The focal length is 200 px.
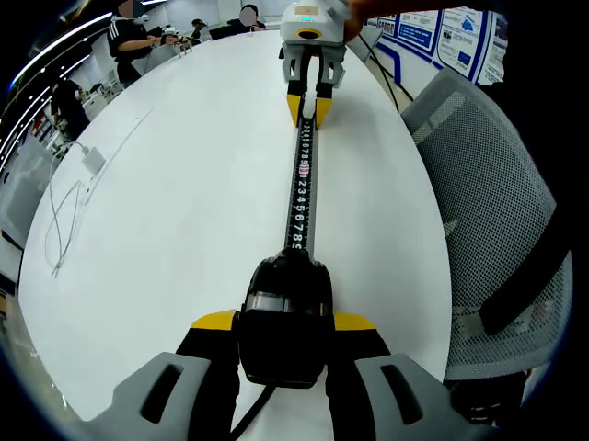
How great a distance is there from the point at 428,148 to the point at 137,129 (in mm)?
601

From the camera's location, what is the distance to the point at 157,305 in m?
0.152

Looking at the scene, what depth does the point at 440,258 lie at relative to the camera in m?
0.168

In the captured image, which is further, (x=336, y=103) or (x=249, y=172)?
(x=336, y=103)

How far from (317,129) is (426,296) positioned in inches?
10.03

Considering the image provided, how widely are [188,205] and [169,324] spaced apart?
0.133 metres

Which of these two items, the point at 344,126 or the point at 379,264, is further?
the point at 344,126

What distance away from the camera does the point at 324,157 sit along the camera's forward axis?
23.1cm

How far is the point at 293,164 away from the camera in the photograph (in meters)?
0.226

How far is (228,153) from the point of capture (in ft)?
0.781

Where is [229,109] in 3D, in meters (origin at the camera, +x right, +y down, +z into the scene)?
(-0.108, -0.207, 0.294)

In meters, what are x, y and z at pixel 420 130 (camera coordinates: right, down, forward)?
(0.244, -0.178, 0.272)

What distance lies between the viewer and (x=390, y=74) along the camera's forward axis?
2086mm

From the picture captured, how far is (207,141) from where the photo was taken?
0.254 meters

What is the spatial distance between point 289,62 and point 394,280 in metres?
0.301

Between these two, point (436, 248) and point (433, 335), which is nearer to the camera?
point (433, 335)

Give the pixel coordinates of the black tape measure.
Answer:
(286, 293)

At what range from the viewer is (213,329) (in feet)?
0.270
